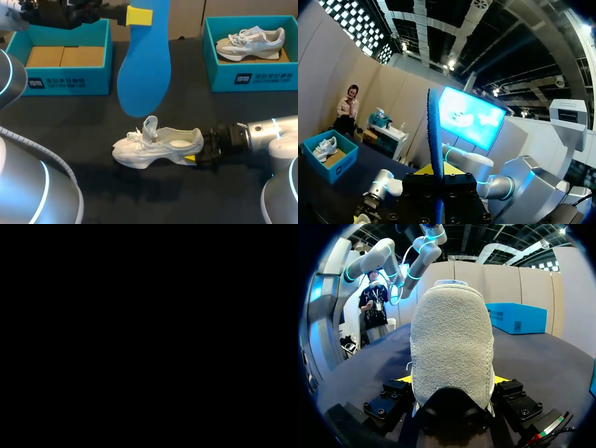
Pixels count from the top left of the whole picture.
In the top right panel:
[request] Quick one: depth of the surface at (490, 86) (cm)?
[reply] 661.5 cm.
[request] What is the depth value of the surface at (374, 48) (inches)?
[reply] 189.7 in.
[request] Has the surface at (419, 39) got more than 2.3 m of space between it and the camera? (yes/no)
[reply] Yes.
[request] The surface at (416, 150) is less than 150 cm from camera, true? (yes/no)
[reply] No.
